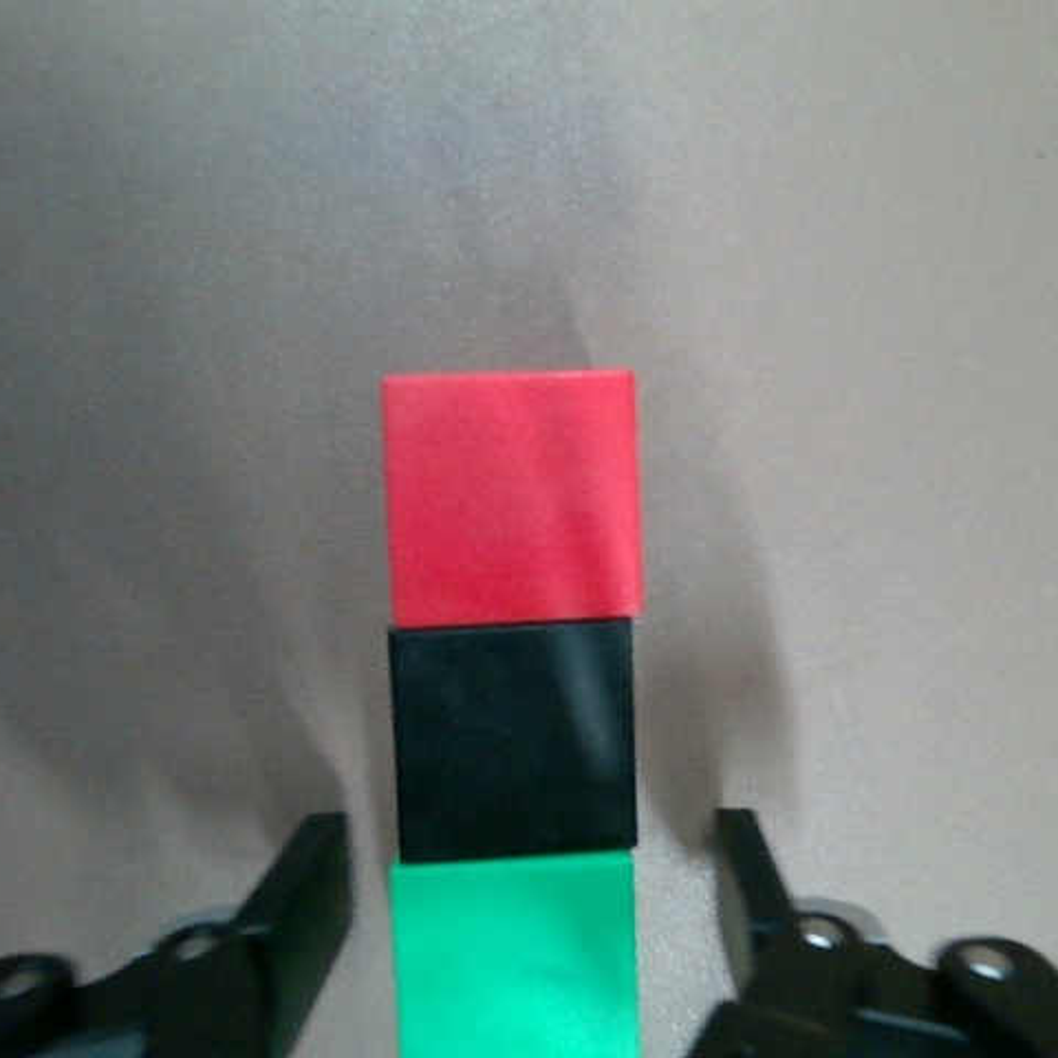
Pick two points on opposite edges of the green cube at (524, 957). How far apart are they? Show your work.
True span ≈ 3.3 cm
Opposite edges: (398, 962), (633, 953)
Span in pixels = √((633 − 398)² + (962 − 953)²) = 235 px
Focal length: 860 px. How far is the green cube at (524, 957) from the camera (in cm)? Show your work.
Depth = focal length × true span / span in pixels = 860 × 3.3 / 235 = 12.1 cm
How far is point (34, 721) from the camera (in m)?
0.15
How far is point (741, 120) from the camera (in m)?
0.15
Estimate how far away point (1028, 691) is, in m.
0.16
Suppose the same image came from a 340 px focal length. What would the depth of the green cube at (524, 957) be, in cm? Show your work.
Depth = focal length × true span / span in pixels = 340 × 3.3 / 235 = 4.8 cm
